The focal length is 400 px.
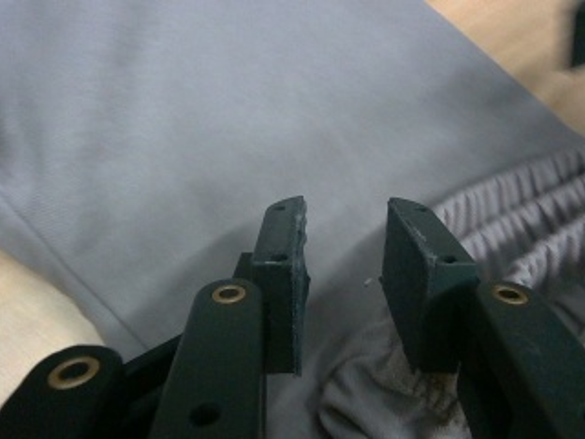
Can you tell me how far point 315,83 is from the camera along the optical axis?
0.178 meters

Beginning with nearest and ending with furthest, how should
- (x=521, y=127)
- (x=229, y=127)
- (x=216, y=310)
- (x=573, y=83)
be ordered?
1. (x=216, y=310)
2. (x=229, y=127)
3. (x=521, y=127)
4. (x=573, y=83)

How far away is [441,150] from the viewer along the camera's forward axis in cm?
16.7

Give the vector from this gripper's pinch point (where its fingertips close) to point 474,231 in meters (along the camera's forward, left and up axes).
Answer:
(0.024, -0.050, 0.003)

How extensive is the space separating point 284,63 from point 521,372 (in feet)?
0.535

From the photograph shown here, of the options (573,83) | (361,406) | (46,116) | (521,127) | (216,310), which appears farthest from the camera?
(573,83)

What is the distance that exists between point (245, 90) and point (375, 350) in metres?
0.122

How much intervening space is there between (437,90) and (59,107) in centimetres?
16.3

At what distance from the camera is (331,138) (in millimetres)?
160

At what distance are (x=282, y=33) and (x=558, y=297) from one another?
0.163 meters

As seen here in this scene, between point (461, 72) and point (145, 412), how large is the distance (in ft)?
0.678

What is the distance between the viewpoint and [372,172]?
15.2 cm

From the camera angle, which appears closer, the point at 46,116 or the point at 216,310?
the point at 216,310

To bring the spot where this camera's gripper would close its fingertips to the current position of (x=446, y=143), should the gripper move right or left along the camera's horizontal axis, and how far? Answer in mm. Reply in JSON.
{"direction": "right", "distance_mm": 53}

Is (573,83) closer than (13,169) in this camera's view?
No

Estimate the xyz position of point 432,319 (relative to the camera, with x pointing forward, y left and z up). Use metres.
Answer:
(0.073, -0.026, -0.019)

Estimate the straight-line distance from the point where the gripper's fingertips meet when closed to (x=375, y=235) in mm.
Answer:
27

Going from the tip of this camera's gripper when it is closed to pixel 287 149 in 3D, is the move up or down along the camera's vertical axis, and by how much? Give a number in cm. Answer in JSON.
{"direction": "up", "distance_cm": 3.5}

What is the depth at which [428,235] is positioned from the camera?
8.1 cm

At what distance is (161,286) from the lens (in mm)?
114

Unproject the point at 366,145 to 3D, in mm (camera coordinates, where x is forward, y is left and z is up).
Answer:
(160, -30, 30)

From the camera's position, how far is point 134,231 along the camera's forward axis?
13.5cm

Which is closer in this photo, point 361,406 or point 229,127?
point 361,406

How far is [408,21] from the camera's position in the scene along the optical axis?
0.213 metres

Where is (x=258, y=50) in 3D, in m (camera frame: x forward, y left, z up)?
(0.184, 0.015, 0.078)

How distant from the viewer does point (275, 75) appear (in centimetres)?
17.7

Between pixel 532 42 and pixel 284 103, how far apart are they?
165 mm
